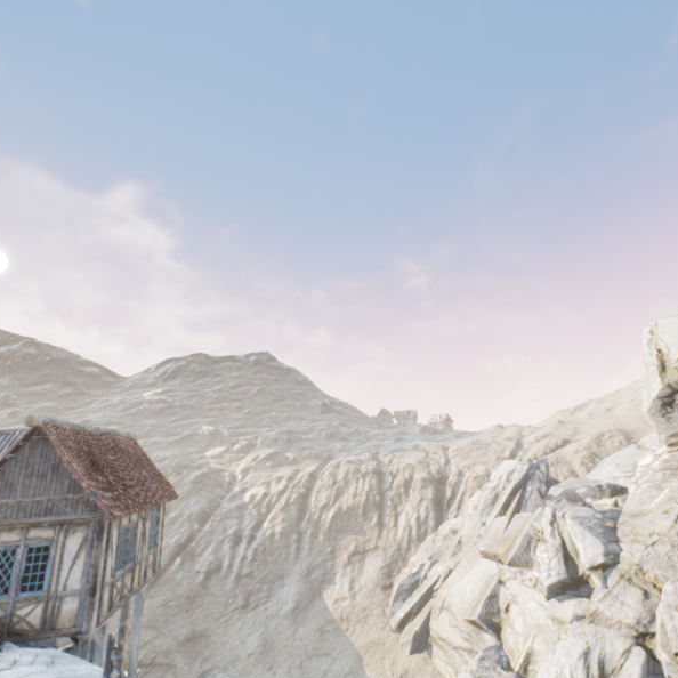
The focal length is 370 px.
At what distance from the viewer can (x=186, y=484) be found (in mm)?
48546

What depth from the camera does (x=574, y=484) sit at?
25.6 metres

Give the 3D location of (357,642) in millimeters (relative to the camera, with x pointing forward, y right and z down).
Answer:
(25026, 1341, 21297)

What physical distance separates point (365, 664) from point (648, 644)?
16025mm

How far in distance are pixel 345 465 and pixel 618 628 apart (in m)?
37.8

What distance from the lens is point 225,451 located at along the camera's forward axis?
2459 inches

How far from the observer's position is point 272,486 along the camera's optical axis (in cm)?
4840

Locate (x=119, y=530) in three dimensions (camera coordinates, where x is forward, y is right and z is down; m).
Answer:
(12.20, -7.29, 6.42)

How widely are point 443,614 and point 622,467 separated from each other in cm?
1809

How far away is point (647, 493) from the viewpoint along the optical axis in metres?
20.7

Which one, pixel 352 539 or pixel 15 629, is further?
pixel 352 539

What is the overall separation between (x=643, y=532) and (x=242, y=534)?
3406cm

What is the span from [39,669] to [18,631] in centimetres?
276

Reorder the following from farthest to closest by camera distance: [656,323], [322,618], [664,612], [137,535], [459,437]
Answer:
[459,437] > [322,618] > [656,323] > [664,612] > [137,535]

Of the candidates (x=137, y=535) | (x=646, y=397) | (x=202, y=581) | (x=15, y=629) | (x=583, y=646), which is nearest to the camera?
(x=15, y=629)

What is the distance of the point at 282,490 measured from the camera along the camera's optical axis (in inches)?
1851

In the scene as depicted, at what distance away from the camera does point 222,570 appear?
33.0 metres

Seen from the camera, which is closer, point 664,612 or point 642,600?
point 664,612

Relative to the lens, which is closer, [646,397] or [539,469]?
[646,397]

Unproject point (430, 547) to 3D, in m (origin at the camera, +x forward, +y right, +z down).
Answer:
(32.70, 8.41, 19.18)

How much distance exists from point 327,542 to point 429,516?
10867 mm

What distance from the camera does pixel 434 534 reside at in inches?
1361

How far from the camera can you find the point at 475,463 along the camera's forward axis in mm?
46800
